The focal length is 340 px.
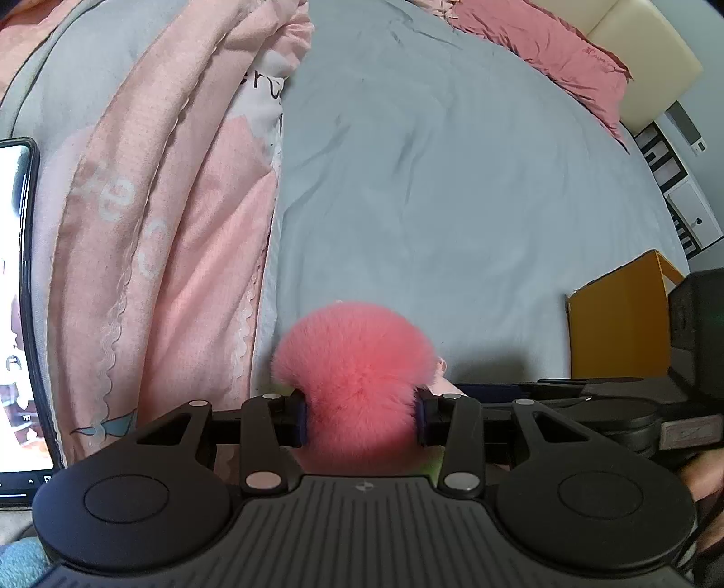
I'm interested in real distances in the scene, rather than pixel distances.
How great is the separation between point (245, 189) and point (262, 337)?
0.103 meters

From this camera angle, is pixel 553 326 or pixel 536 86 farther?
pixel 536 86

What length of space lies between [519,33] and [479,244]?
0.870 meters

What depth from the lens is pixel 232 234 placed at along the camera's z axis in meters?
0.199

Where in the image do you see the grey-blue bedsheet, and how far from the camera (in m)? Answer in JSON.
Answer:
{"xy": [452, 190], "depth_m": 0.312}

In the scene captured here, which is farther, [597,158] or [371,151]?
[597,158]

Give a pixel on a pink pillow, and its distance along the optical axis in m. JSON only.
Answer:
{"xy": [543, 40], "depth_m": 0.670}

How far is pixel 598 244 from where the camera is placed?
39.1 cm

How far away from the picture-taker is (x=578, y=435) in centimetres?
7.0

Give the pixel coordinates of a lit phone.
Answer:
(16, 308)

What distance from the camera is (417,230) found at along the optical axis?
27.4 centimetres

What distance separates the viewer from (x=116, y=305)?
0.398 feet

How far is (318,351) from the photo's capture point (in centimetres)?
12.1

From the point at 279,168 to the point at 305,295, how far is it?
110 millimetres

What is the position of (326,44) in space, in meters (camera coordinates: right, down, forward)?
(-0.053, -0.355, 0.364)

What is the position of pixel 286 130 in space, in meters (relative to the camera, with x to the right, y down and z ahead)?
(-0.070, -0.154, 0.272)

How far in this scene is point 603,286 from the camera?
24.3 centimetres

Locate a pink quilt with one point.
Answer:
(172,203)

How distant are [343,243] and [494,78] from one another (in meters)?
0.540

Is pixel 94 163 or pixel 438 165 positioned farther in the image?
pixel 438 165

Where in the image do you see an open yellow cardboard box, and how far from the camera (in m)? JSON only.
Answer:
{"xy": [620, 321], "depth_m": 0.215}

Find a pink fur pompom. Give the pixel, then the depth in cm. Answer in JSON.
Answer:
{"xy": [355, 362], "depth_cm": 11.8}

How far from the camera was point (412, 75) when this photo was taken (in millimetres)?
392
